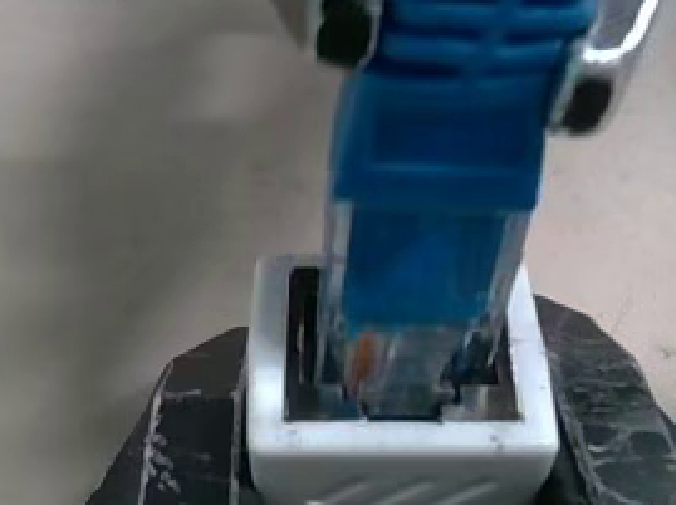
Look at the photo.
Please compute the straight-line distance between pixel (234, 458) and pixel (508, 468). Answer in cm. A rough figure will do. Return JSON.
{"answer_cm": 2}
For this photo, is pixel (217, 159) or pixel (312, 498) closer to the camera? Return JSON.
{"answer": "pixel (312, 498)"}
Would you say pixel (234, 458) lies more than 5 cm from where the camera is? Return JSON.
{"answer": true}
I'm wondering how far pixel (312, 498) is from pixel (217, 159). Answer in cm. A rough figure will do. Return JSON.
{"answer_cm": 6}
Tell me if pixel (312, 398) is nearer to the camera than 4.2 cm. Return JSON.
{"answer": false}
